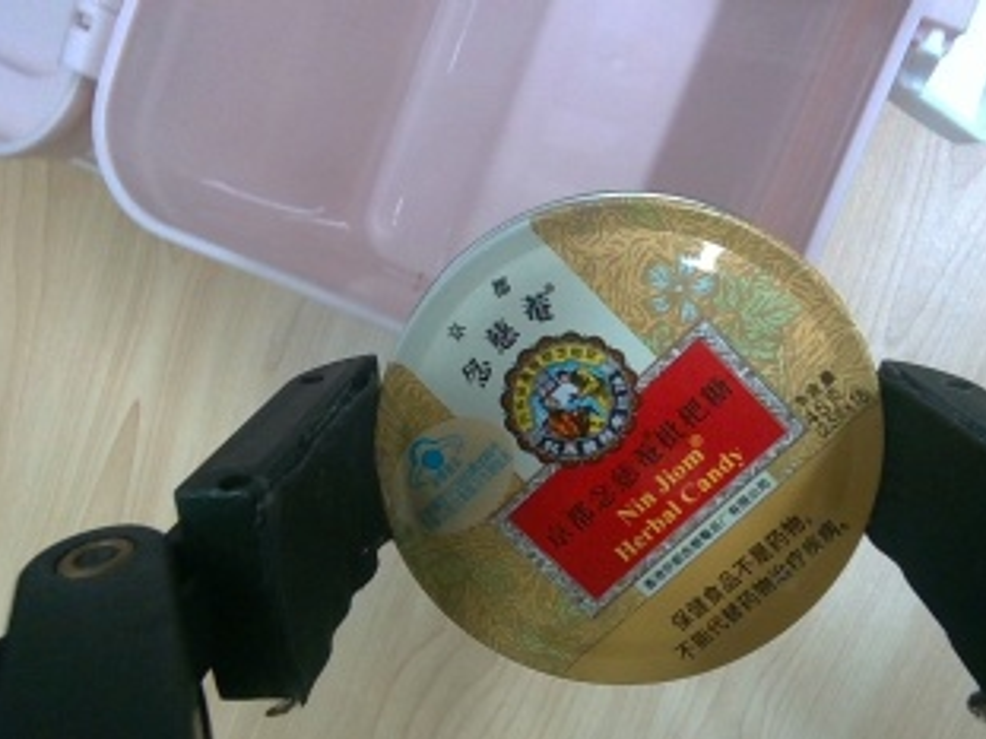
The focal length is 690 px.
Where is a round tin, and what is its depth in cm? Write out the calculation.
Position in the image: (629, 442)
Opposite edges: (378, 437), (879, 437)
Apparent size = 879 − 378 = 501 px
Actual size ≈ 6.5 cm
Depth = focal length × actual size / apparent size = 690 × 6.5 / 501 = 9.0 cm
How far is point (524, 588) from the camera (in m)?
0.092
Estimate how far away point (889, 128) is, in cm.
24.6
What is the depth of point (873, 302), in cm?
25.0
